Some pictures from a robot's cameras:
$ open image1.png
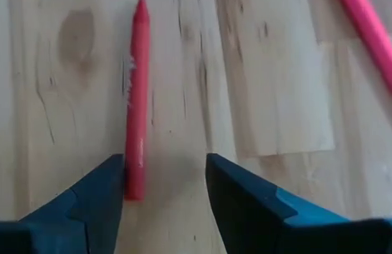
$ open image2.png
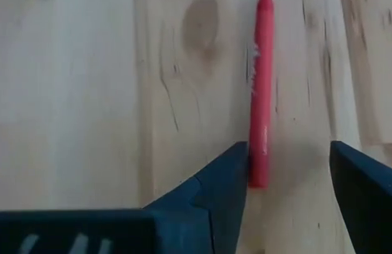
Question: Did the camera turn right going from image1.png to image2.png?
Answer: no

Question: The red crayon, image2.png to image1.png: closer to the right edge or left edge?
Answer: left edge

